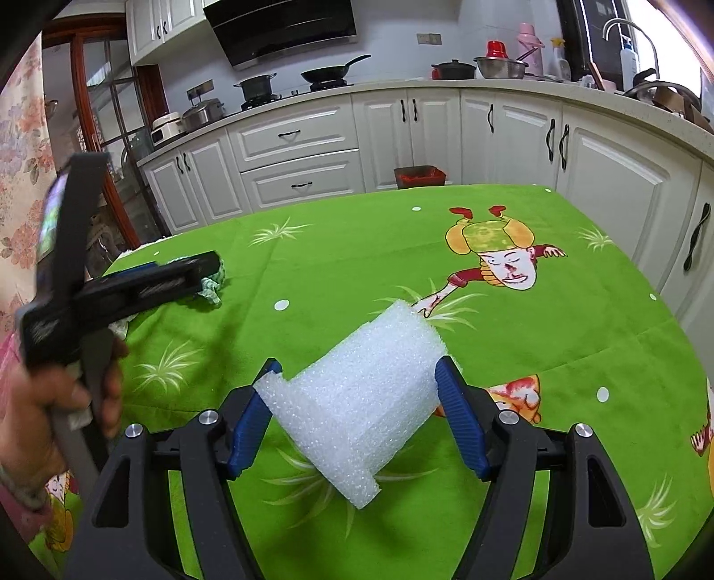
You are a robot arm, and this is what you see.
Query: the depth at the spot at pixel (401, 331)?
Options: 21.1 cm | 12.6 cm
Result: 12.6 cm
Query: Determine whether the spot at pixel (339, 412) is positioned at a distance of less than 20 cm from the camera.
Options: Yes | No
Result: Yes
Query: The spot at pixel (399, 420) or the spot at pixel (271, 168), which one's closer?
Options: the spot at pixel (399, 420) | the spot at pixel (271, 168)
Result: the spot at pixel (399, 420)
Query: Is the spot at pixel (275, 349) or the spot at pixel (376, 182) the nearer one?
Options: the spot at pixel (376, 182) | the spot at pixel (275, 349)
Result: the spot at pixel (275, 349)
